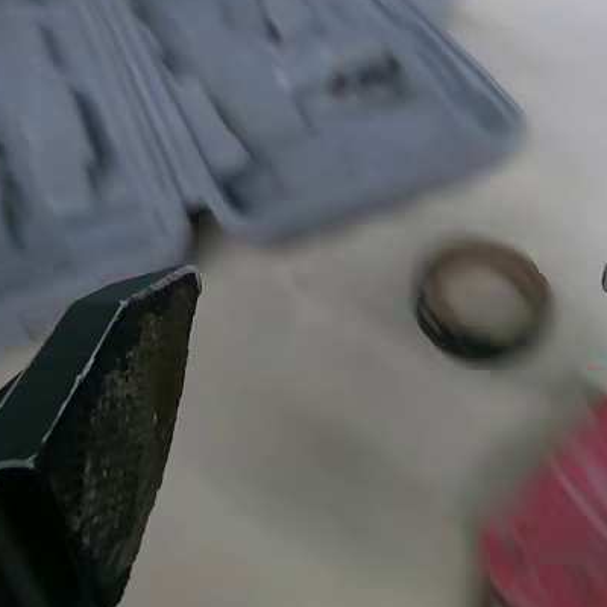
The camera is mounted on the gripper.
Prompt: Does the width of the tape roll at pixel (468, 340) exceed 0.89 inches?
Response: yep

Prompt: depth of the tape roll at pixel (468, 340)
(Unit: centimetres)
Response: 19.1 centimetres

